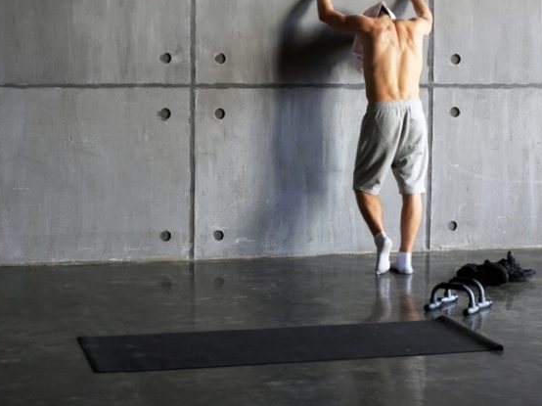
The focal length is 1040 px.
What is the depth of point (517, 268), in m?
6.645
